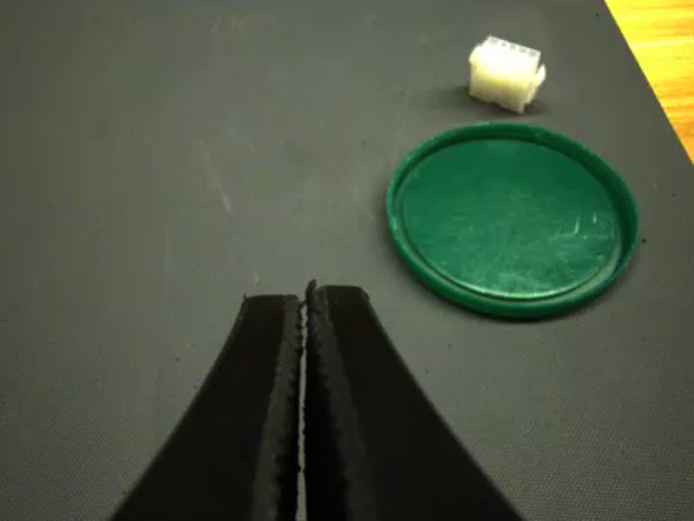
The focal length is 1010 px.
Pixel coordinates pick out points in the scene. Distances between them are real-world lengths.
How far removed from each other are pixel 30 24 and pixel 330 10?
0.431 ft

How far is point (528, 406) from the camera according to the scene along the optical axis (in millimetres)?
292

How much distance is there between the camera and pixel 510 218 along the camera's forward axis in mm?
336

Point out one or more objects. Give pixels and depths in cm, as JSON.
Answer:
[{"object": "white terminal", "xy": [505, 74], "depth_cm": 37.0}, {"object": "green lid", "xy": [513, 217], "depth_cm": 33.6}]

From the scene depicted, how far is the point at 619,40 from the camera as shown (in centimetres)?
40.2

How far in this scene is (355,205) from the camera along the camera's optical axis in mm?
347

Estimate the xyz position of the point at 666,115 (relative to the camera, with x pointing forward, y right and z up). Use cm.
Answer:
(36.8, 11.4, 5.2)

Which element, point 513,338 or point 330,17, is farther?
point 330,17

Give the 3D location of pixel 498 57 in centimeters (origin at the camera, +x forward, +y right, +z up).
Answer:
(37.1, 5.5, 7.4)

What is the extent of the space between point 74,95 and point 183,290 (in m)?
0.117

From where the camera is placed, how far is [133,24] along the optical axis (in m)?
0.429

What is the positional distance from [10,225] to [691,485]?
234mm

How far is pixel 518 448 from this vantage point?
283 millimetres

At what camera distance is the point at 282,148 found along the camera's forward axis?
0.368 metres

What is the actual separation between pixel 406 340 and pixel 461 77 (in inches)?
4.98

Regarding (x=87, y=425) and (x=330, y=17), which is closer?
(x=87, y=425)

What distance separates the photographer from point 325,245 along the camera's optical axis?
1.104 feet
